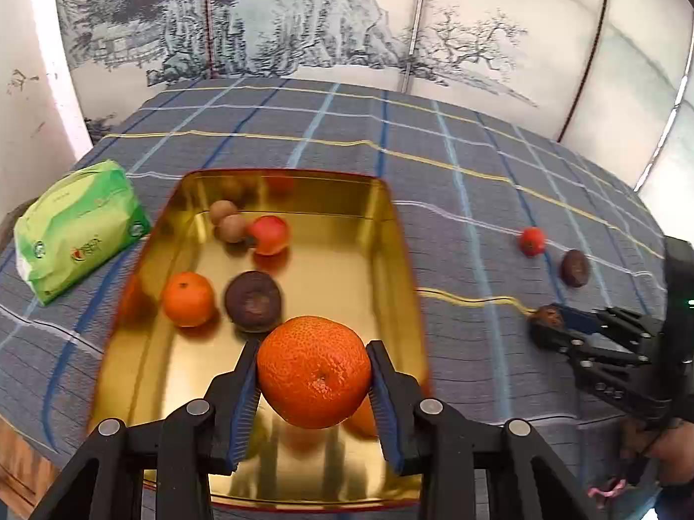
Which direction, right or left, would the green tissue pack need to go to end up on the other side of the red fruit near (270, 234) as seen by the camera? -> right
Measuring sideways from the green tissue pack, which edge of the frame, right or left, could a ruler reach in the shortest distance? -> left
